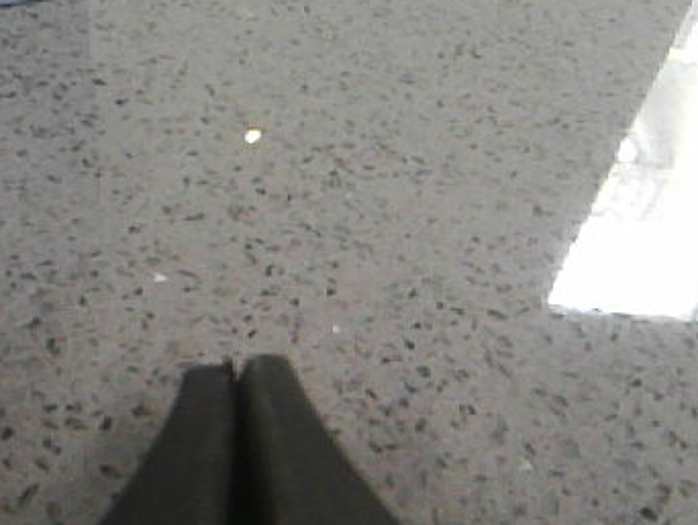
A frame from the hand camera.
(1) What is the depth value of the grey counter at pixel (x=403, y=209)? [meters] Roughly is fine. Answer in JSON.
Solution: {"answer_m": 0.20}
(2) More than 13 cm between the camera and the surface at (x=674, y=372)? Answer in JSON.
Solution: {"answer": true}
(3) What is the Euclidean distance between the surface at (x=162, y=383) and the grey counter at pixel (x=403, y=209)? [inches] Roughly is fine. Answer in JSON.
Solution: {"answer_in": 3}
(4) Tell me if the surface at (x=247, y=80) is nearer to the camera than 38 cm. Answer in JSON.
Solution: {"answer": true}
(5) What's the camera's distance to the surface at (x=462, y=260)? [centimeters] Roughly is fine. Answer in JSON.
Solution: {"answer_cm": 19}
